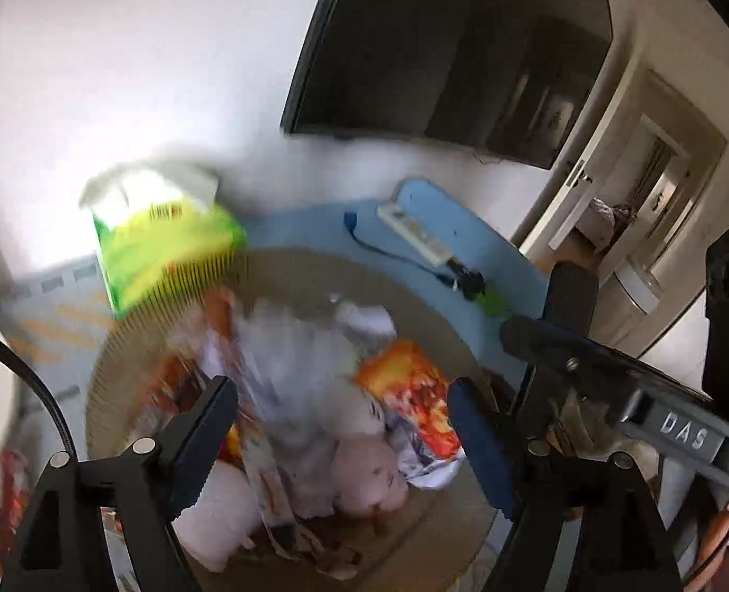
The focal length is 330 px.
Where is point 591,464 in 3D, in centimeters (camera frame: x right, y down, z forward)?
(6.2, 4.5, 6.3)

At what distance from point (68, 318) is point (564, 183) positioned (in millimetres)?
1706

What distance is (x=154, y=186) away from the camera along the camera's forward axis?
0.20 m

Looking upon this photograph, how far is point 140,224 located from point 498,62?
397 millimetres

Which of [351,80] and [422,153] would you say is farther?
[422,153]

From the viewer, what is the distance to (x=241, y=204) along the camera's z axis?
0.34 m

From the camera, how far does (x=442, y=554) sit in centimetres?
13.3

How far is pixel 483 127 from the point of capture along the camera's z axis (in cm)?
36.1

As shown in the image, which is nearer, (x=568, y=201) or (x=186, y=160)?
(x=186, y=160)

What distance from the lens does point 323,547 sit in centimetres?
12.8

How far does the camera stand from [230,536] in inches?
4.38

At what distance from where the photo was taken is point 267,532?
0.395 ft

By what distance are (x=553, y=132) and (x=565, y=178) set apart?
39.98 inches

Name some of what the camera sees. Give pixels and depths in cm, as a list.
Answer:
- blue table mat (491,243): 41.1 cm
- green tissue box (159,243): 20.7 cm
- round woven basket (143,343): 16.3 cm
- white power strip (414,235): 44.4 cm
- dark screen (449,48): 22.8 cm
- orange packet (412,391): 18.0 cm

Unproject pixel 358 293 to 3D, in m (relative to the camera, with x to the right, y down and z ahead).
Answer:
(-0.004, -0.002, 0.248)

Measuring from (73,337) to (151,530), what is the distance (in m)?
0.24

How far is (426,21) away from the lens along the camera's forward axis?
7.57 inches

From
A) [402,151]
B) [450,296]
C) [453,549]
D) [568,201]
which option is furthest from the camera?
[568,201]
